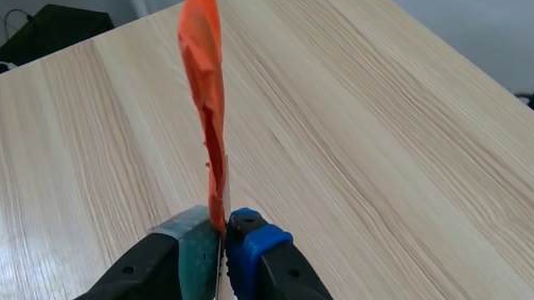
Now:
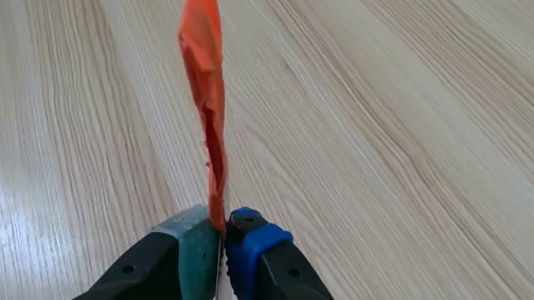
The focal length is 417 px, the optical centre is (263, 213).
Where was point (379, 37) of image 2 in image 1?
[349, 107]
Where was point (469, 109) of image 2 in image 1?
[424, 167]
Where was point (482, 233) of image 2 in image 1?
[437, 270]
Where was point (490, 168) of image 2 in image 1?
[441, 215]
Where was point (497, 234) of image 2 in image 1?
[448, 271]
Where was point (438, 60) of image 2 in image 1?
[397, 125]
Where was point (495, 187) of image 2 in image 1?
[446, 231]
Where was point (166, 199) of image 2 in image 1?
hidden
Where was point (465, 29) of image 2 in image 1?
[419, 96]
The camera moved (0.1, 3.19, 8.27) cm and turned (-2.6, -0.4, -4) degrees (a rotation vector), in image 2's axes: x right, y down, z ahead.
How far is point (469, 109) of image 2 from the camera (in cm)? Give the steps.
In image 1: (424, 167)
Lens distortion: small
Corrected for the turn = (424, 167) rotated by (2.6, 0.4, 4) degrees = (432, 159)
Disparity in y = 159 − 109 = 50 px
Pixels from centre = 159 − 213 = -54 px
Depth = (focal length × move down − pixels from centre × move ahead) / disparity = (417 × 3.19 − (-54) × 8.27) / 50 = (1330.23 − (-446.58)) / 50 = 1776.81 / 50 = 35.5 cm
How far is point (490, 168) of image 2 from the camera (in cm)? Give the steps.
In image 1: (441, 215)
Lens distortion: small
Corrected for the turn = (441, 215) rotated by (2.6, 0.4, 4) degrees = (445, 209)
Disparity in x = 445 − 490 = -45 px
Pixels from centre = 445 − 263 = 182 px
Depth = (focal length × move right − pixels from centre × move ahead) / disparity = (417 × 0.1 − 182 × 8.27) / (-45) = (41.7 − 1505.14) / (-45) = -1463.44 / (-45) = 32.5 cm
